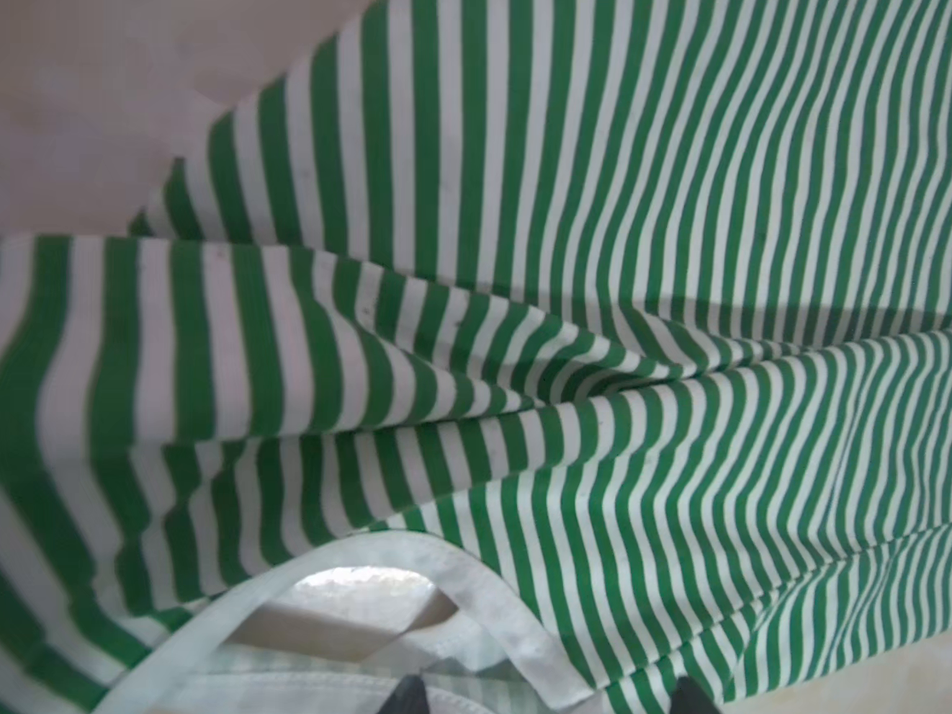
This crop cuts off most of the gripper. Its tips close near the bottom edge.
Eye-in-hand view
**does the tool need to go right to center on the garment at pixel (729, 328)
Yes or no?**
yes

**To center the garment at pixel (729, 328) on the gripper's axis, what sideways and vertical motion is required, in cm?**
right by 6.2 cm; up by 4.3 cm

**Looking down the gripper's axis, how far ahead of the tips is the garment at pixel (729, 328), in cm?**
9.6 cm

